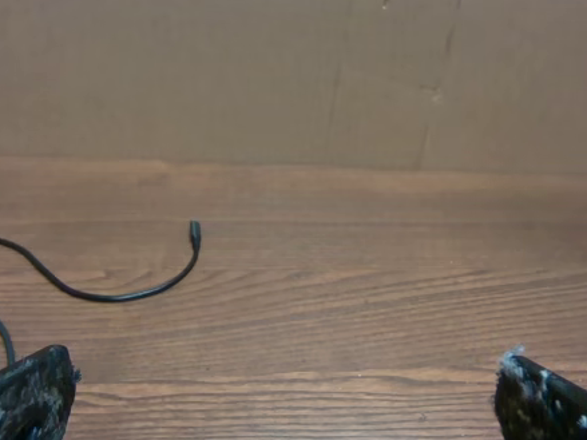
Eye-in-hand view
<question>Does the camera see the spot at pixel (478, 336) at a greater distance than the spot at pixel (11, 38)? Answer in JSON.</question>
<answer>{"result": false}</answer>
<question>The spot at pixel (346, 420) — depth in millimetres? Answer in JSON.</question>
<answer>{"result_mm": 278}</answer>
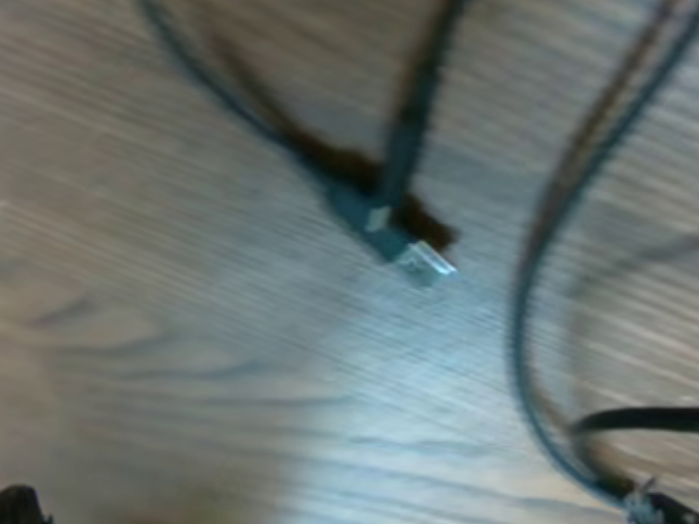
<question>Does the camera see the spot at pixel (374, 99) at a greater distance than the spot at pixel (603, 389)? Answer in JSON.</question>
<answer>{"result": false}</answer>
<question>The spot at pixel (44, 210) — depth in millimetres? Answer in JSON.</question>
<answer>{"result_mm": 197}</answer>
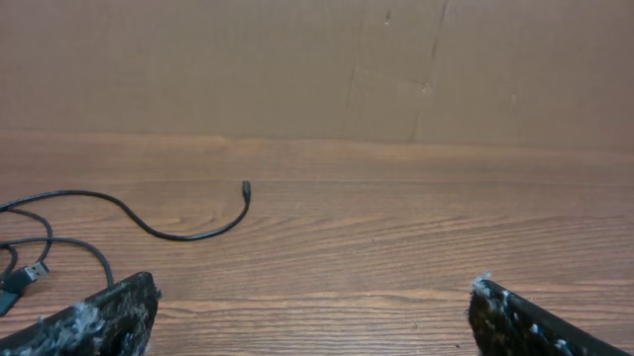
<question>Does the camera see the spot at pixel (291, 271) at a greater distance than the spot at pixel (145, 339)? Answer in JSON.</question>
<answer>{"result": true}</answer>
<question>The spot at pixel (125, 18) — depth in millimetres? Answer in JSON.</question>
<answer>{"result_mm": 491}</answer>
